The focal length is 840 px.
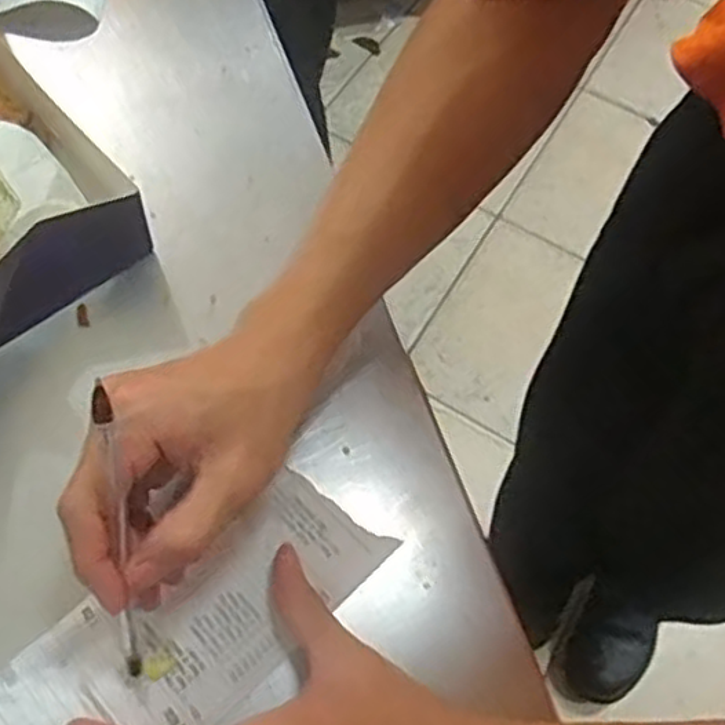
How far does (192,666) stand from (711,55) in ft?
1.44

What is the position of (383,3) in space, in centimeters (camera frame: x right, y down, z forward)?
(3.6, -76.2, 182.3)

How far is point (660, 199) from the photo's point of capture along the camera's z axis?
0.61m

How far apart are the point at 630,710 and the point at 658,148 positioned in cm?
86.1

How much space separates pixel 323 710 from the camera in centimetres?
31.7

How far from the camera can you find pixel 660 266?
0.58 metres

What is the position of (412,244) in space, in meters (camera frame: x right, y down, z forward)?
(0.021, -0.054, 0.400)

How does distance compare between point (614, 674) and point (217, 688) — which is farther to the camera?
point (614, 674)

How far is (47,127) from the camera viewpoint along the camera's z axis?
47.7 cm

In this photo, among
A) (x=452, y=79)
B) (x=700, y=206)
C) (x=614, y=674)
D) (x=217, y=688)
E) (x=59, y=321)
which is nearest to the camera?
(x=217, y=688)

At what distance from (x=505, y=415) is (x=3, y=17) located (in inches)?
42.06

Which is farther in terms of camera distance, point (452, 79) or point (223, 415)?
point (452, 79)

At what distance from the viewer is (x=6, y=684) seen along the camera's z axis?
0.34m

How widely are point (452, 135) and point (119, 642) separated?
271 millimetres

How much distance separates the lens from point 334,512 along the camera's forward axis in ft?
1.31

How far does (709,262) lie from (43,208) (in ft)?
1.31

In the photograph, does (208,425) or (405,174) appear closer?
(208,425)

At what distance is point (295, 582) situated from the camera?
0.37 metres

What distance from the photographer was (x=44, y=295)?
425 mm

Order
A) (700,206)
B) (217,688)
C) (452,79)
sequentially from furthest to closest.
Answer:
1. (700,206)
2. (452,79)
3. (217,688)

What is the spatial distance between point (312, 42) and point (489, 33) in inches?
34.61

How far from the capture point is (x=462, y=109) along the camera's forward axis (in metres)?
0.39

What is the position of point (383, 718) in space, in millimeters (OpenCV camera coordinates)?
(6, 133, 319)
